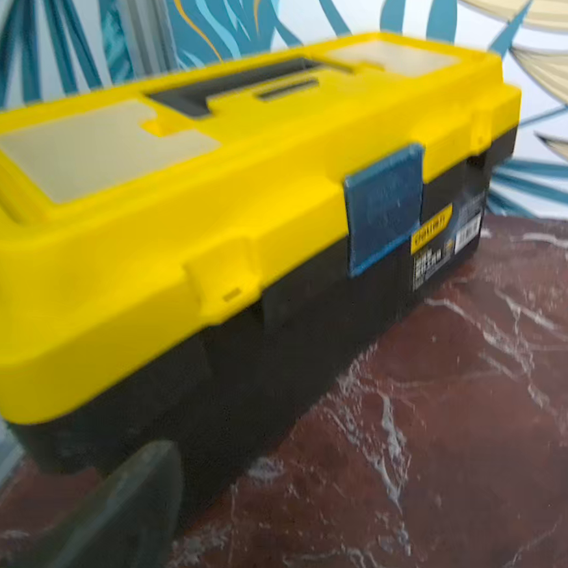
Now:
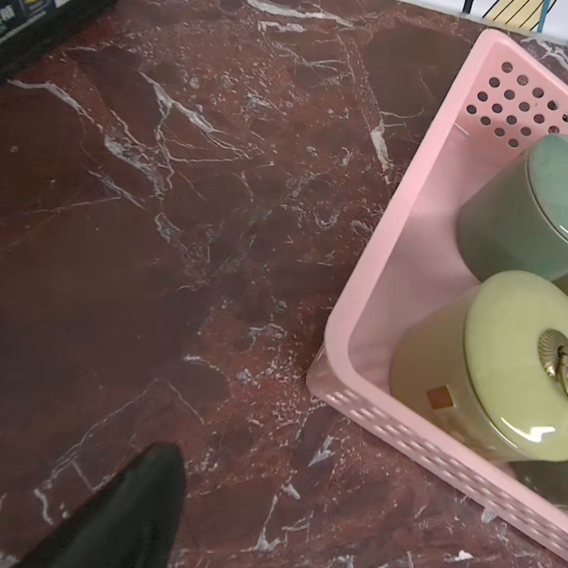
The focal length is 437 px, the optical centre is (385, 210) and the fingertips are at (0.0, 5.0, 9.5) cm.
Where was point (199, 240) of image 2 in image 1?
[565, 408]
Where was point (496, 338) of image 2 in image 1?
out of view
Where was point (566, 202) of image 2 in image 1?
out of view
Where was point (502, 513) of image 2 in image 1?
out of view
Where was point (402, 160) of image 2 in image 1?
out of view
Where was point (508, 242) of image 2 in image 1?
out of view
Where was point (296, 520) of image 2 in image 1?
out of view
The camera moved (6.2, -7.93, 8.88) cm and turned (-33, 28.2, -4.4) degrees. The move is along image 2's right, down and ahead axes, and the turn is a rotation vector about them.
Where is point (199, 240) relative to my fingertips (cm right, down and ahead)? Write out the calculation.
Match in image 1: (565, 408)
Lens distortion: small
Corrected for the turn = (565, 408) rotated by (33, -28.2, 4.4) degrees = (326, 139)
Shift in x = 326 - 199 = 127 px
Pixels from centre = 326 - 385 = -59 px
Depth = (focal length * move right - pixels from centre * move ahead) / shift = (437 * 6.2 - (-59) * 8.88) / 127 = (2709.4 - (-523.92)) / 127 = 3233.32 / 127 = 25.5 cm
Right of the camera = (x - centre x) * depth / focal length = (199 - 385) * 25.5 / 437 = -10.9 cm
Down from the camera = (y - centre y) * depth / focal length = (240 - 210) * 25.5 / 437 = 1.8 cm
From the fingertips = (right, down, depth) - fingertips = (-10.9, 1.8, 25.5) - (0.0, 5.0, 9.5) = (-10.9, -3.2, 16.0) cm
Between the fingers? no
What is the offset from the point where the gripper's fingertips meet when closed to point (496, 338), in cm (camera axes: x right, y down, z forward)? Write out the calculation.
Match in image 1: out of view, so can't triangulate
Estimated depth: about 19.6 cm
Right of the camera: about 5.0 cm
Down from the camera: about 5.4 cm
From the fingertips = (right, down, depth) - fingertips = (5.0, 5.4, 19.6) - (0.0, 5.0, 9.5) = (5.0, 0.4, 10.1) cm
Between the fingers? no
